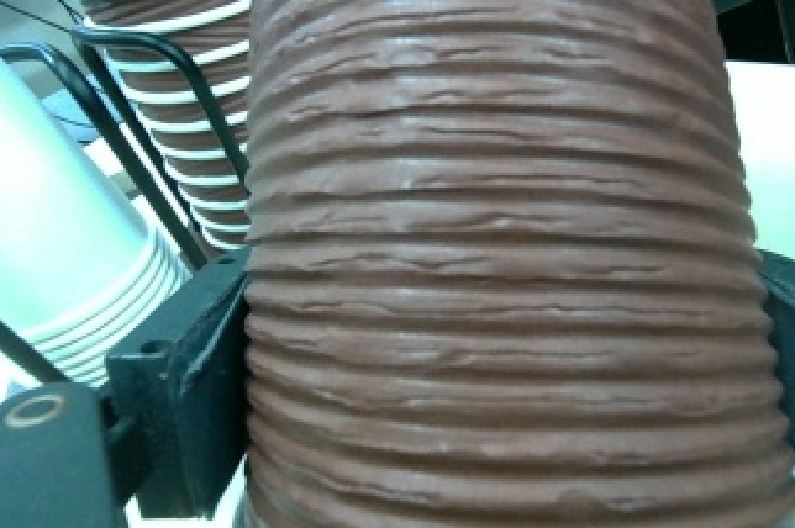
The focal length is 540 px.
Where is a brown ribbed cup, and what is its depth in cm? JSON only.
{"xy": [512, 356], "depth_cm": 5.0}
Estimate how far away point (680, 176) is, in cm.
6.0
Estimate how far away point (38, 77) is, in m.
1.329
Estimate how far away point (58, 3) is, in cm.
130.7
